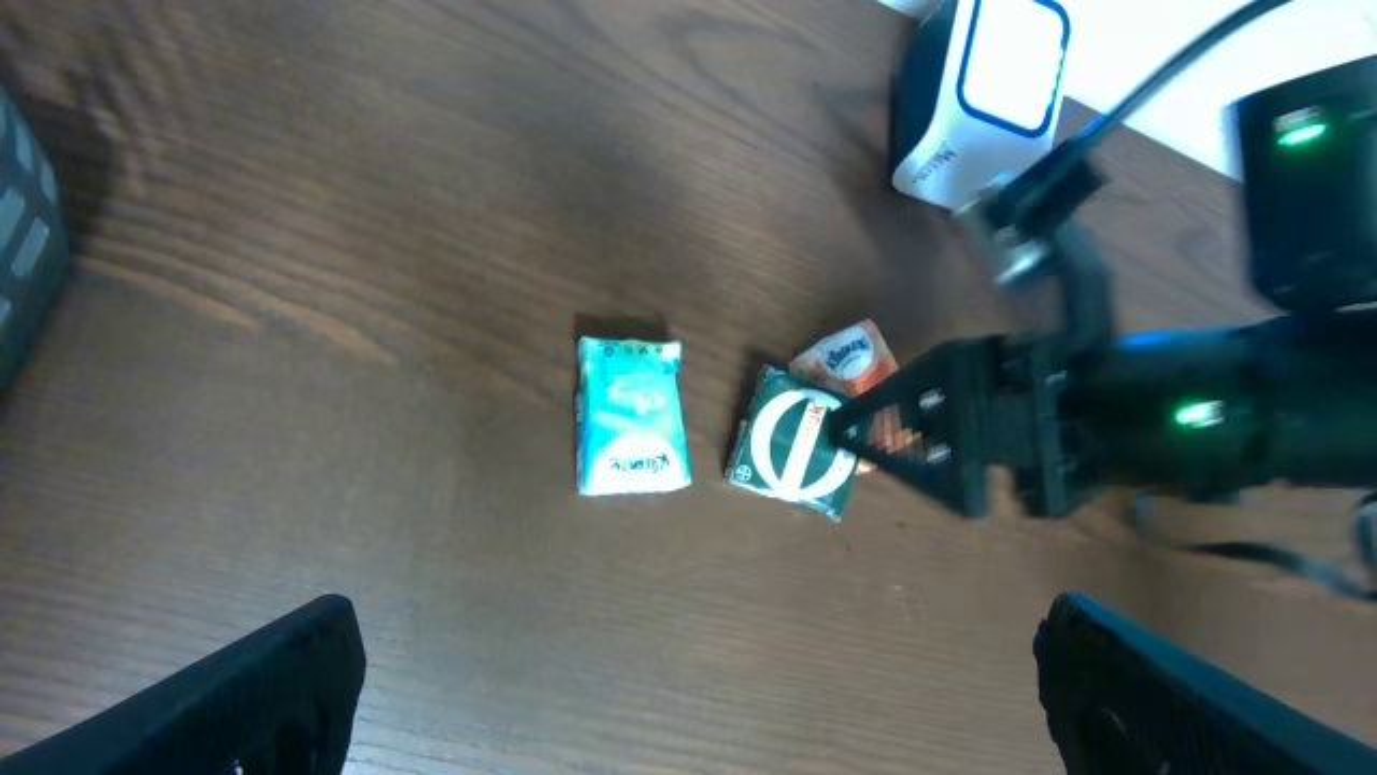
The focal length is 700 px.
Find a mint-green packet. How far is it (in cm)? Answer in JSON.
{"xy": [633, 440], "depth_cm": 33.3}
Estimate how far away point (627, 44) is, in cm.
41.9
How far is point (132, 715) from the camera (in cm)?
6.3
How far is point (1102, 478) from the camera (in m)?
0.251
